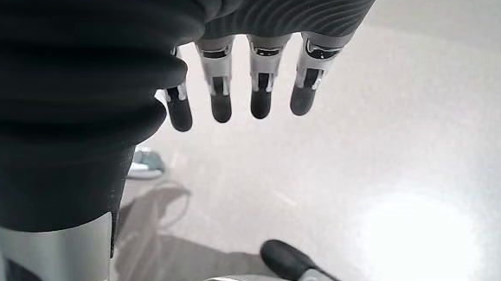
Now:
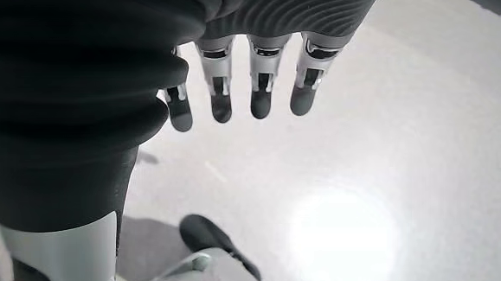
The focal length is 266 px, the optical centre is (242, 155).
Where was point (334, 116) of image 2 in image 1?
[384, 124]
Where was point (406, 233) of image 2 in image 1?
[488, 224]
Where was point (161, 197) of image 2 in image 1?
[239, 228]
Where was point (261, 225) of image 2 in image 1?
[336, 240]
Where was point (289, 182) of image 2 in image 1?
[354, 195]
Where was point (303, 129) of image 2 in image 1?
[356, 142]
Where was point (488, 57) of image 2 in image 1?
out of view
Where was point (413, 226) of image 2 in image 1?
[493, 216]
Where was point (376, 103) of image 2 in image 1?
[423, 103]
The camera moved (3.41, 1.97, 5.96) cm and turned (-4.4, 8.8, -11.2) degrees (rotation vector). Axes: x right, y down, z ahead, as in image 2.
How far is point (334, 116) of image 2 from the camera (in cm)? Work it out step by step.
In image 1: (384, 124)
Lens distortion: small
With the camera's turn undone = (384, 124) rotated by (4.4, -8.8, 11.2) degrees = (341, 129)
Disparity in y = 129 - 116 = 13 px
Pixels from centre = 129 - 155 = -26 px
Depth = (focal length * move down - pixels from centre * move ahead) / disparity = (266 * 1.97 - (-26) * 5.96) / 13 = (524.02 - (-154.96)) / 13 = 678.98 / 13 = 52.2 cm
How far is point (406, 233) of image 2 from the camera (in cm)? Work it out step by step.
In image 1: (488, 224)
Lens distortion: small
With the camera's turn undone = (488, 224) rotated by (4.4, -8.8, 11.2) degrees = (404, 233)
Disparity in x = 404 - 406 = -2 px, too small to triangulate
Estimated depth ≈ 49.4 cm
